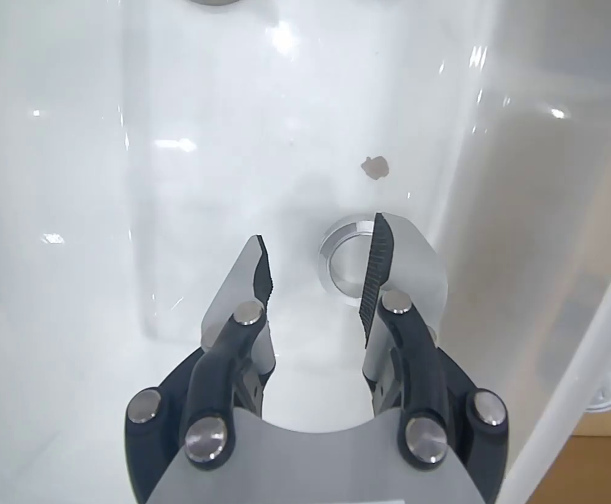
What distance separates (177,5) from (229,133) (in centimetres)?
6.3

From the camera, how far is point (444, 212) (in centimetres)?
14.9

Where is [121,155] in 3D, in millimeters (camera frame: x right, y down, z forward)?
(-100, -51, 160)

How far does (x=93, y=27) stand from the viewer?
13.6cm

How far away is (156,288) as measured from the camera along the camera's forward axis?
0.624 feet

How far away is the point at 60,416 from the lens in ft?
0.798

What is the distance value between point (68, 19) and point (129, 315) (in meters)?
0.169

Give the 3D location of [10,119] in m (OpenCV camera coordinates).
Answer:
(-0.163, -0.072, 0.157)

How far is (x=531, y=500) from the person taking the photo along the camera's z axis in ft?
0.546

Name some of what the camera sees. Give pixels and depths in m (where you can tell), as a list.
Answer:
- tiny brown chip (375,167): 0.150 m
- ring (342,262)

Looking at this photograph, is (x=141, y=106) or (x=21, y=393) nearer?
(x=141, y=106)

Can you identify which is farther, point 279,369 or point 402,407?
point 279,369

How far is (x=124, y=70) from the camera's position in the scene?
14.3 centimetres

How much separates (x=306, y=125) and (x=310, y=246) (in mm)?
66

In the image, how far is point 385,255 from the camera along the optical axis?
0.102 m

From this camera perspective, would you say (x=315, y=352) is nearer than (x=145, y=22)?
No

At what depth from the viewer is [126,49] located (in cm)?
13.9

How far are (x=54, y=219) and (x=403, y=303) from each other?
0.661ft
